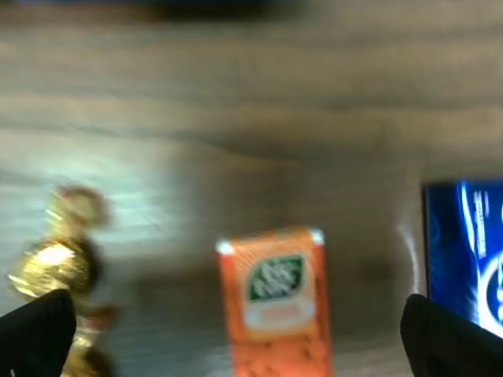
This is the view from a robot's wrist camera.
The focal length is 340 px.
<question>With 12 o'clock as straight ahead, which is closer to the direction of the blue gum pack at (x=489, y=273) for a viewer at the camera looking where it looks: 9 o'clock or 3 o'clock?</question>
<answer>3 o'clock</answer>
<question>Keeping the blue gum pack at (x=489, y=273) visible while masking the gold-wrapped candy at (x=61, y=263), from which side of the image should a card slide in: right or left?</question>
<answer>left</answer>
